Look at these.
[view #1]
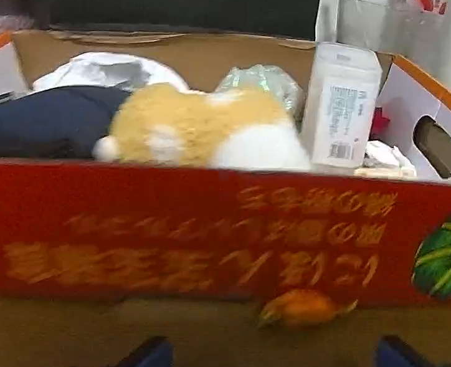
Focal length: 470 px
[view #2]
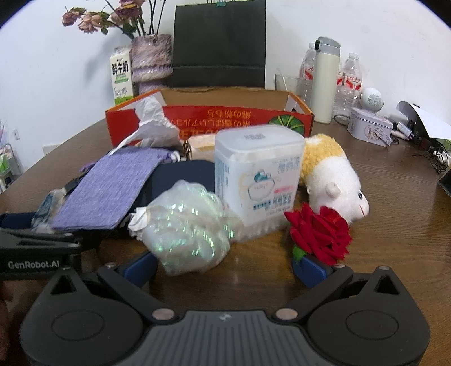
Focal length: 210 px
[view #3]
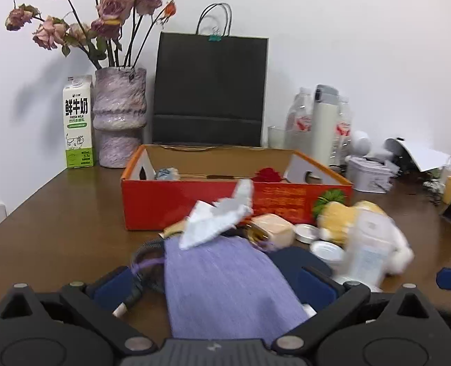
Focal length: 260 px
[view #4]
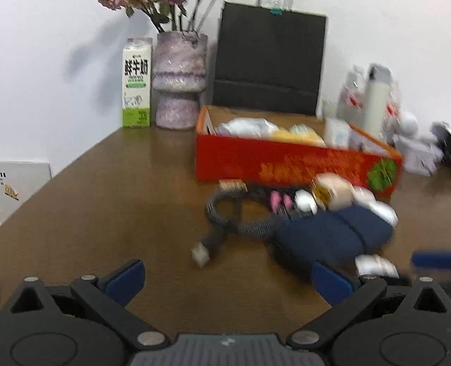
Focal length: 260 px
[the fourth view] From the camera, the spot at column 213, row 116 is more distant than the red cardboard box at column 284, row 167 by 7.5 in.
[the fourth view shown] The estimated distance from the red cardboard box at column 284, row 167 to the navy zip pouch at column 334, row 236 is 5.9 in.
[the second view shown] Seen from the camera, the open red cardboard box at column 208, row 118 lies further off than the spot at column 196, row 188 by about 5.2 in.
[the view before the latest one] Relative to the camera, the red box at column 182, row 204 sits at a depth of 12.4 in.
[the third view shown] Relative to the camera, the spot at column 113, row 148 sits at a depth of 22.1 in.
